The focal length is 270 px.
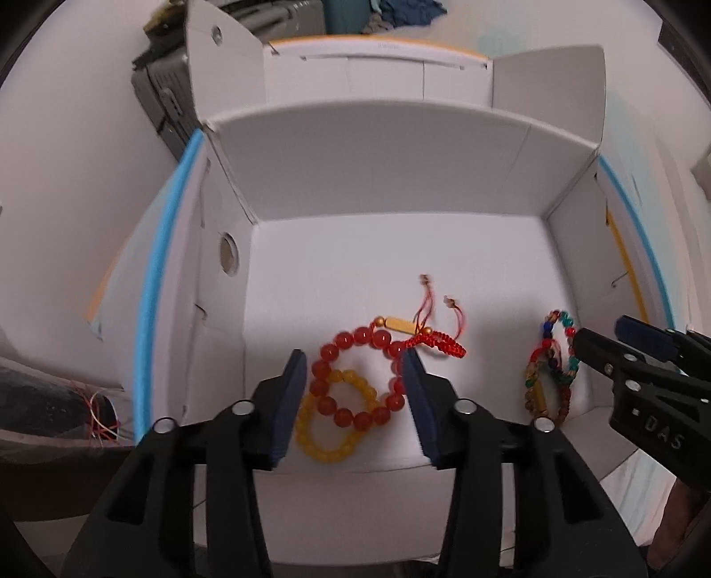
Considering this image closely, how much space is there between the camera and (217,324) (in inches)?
6.54

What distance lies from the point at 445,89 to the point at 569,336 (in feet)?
1.198

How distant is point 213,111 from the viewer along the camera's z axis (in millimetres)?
147

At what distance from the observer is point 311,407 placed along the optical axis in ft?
0.619

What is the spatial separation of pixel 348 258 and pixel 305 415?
0.437 ft

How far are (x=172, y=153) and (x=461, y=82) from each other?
27.81 inches

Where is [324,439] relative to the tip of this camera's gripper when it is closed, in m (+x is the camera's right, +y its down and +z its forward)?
(-0.021, 0.074, 0.051)

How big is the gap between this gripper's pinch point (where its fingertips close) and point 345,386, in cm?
7.3

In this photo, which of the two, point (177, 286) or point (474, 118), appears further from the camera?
point (474, 118)

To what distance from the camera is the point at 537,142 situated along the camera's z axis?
16.0 centimetres

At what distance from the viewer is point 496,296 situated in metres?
0.222

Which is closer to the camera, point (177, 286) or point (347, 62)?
point (177, 286)

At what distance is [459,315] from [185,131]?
600mm

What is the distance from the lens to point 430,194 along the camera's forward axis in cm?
22.8

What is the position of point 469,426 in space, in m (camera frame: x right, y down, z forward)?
(0.033, 0.038, 0.067)

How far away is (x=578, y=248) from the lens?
208 millimetres

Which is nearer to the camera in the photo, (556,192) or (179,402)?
(179,402)

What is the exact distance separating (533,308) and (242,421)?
25.1 centimetres

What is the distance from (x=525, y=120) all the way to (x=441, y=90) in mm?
233

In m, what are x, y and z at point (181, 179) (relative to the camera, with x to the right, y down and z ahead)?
(-0.095, -0.063, 0.121)

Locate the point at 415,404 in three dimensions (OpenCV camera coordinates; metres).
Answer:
(0.024, 0.042, 0.096)

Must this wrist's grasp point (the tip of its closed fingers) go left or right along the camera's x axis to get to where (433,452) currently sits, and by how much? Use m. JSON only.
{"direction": "right", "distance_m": 0.024}

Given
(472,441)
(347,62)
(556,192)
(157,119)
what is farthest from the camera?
(157,119)

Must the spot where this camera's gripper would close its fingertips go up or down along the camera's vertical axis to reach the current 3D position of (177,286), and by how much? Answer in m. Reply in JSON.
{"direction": "up", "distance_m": 0.038}

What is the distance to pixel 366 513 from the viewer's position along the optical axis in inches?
6.45

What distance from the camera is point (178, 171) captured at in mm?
122

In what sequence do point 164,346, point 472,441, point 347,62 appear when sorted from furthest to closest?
point 347,62, point 164,346, point 472,441
